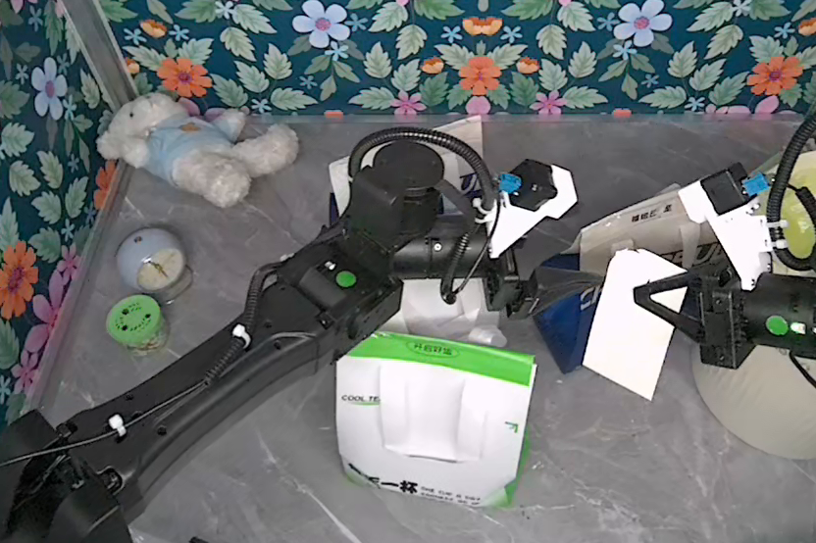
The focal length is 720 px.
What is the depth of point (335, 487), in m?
0.852
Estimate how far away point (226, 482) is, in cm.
85.7
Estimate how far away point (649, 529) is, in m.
0.821
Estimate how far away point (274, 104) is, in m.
1.248
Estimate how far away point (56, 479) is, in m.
0.473
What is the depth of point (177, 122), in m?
1.107
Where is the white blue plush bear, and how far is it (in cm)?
(200, 153), 106.8 cm
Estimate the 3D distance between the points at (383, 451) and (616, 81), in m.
0.727
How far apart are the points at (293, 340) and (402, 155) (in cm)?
16.4
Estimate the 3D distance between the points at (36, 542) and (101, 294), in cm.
62.8
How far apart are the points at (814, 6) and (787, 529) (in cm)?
74.2
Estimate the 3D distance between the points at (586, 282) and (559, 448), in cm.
35.8
